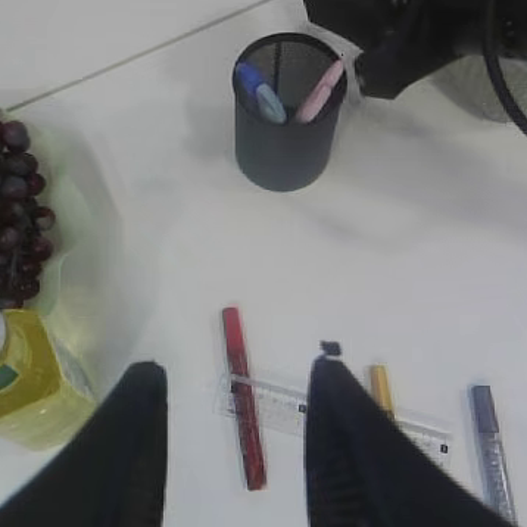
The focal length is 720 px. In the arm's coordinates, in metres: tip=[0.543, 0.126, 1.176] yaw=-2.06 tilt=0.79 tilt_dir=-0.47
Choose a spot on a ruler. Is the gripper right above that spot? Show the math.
Ruler: pixel (268, 404)
Spot straight below the gripper: (238, 513)
Error right in the image ≈ 0.021 m
Error up in the image ≈ 0.073 m
Image right, in the arm's axes = (cos(yaw), sin(yaw)) = (cos(-2.06), sin(-2.06)) = (-0.470, -0.883)
Image up, in the arm's axes = (-sin(yaw), cos(yaw)) = (0.883, -0.470)
Move = error right × image right + error up × image up = 0.021 × (-0.470, -0.883) + 0.073 × (0.883, -0.470) = (0.055, -0.053) m
New position = tip + move = (0.543, 0.126) + (0.055, -0.053) = (0.598, 0.073) m
Length of the move = √(0.055² + (-0.053)²) = 0.076 m
Lined up (within 0.02 m)? 0.076 ≥ 0.02, so no
